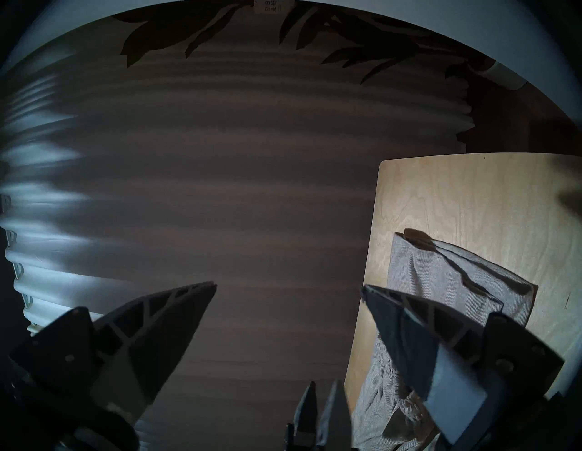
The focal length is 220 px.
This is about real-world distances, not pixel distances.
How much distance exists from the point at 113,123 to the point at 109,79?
0.21m

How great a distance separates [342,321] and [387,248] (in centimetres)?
86.0

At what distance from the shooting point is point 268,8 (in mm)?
584

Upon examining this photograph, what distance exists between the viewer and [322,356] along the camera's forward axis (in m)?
1.20

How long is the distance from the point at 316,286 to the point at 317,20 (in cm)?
106.3

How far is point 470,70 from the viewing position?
0.76m

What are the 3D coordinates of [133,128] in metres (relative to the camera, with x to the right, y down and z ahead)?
(-0.668, -0.411, 0.865)

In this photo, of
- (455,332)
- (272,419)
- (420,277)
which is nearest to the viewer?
(455,332)

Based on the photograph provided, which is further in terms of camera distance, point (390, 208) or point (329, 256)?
point (329, 256)

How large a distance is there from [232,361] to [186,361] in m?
0.27

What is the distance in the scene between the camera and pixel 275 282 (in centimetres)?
106.6

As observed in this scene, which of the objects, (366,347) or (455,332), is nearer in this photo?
(455,332)

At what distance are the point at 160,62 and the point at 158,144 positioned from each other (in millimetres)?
355

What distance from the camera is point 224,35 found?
0.80 meters

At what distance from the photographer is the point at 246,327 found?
111.8 cm

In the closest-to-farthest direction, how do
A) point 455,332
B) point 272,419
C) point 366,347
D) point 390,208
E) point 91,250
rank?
point 455,332 < point 390,208 < point 366,347 < point 91,250 < point 272,419

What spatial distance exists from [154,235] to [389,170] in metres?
1.00

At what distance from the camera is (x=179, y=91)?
84.2cm

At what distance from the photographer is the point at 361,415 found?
1.457ft

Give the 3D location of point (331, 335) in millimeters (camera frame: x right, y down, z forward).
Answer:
(240, 611, 1167)

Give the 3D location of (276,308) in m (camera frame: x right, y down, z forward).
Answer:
(-0.058, 0.429, 1.101)

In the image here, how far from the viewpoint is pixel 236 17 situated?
71.2 cm

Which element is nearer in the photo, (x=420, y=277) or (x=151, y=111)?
(x=420, y=277)
